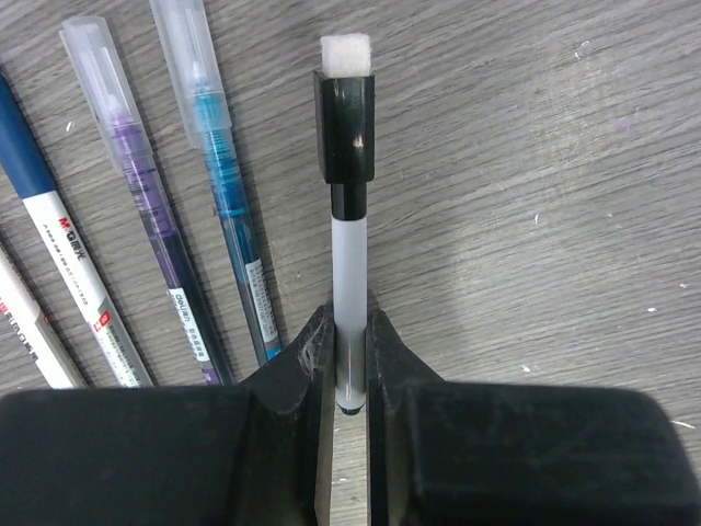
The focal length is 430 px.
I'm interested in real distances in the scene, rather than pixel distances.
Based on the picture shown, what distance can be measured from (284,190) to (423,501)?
4.54 inches

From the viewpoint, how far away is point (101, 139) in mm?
138

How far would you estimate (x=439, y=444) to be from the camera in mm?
36

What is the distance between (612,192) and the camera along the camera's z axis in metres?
0.13

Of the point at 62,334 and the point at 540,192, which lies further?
the point at 62,334

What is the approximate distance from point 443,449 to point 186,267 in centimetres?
12.8

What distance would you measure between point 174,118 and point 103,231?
0.163 feet

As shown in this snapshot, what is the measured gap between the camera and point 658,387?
15.0 cm

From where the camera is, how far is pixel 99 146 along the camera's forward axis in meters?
0.14

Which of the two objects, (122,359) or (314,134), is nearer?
(314,134)

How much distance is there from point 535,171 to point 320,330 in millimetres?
79

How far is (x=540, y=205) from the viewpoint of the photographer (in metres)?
0.13

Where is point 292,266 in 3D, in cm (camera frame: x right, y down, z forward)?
(-2.0, 0.1, 14.8)

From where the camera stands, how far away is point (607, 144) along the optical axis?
4.83 inches

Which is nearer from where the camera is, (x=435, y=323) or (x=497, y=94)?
(x=497, y=94)

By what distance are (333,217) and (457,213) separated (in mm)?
47

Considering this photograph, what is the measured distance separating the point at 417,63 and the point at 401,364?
8.3 centimetres

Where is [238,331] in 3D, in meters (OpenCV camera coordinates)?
(-0.042, 0.025, 0.160)

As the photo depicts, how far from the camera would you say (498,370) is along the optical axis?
0.15m

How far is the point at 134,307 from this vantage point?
16.1cm

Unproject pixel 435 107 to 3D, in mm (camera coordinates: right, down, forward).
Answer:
(24, -45, 124)
